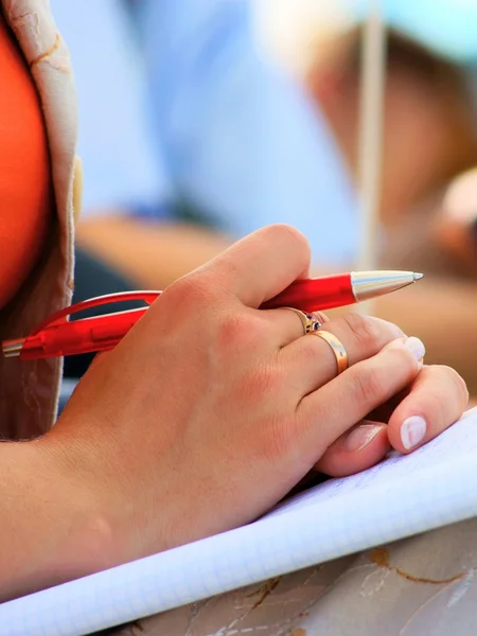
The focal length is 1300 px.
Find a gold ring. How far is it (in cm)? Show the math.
Location: (334, 348)
Edge pixels: (321, 330), (347, 368)
Size in pixels = √((347 − 321)² + (368 − 330)²) = 46 px
Real size ≈ 1.3 cm
Distance from the camera = focal length × real size ÷ size in pixels = 1300 × 1.3 ÷ 46 = 36.7 cm
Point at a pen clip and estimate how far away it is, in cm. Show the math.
Location: (94, 303)
Edge pixels: (31, 332), (160, 292)
Size in pixels = √((160 − 31)² + (332 − 292)²) = 135 px
Real size ≈ 4.2 cm
Distance from the camera = focal length × real size ÷ size in pixels = 1300 × 4.2 ÷ 135 = 40.4 cm
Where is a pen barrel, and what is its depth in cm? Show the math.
Location: (81, 336)
Edge pixels: (20, 352), (146, 310)
Size in pixels = √((146 − 20)² + (352 − 310)²) = 133 px
Real size ≈ 4.0 cm
Distance from the camera = focal length × real size ÷ size in pixels = 1300 × 4.0 ÷ 133 = 39.1 cm
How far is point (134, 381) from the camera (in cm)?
35.3
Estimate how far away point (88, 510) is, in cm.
33.1
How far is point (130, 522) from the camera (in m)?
0.33
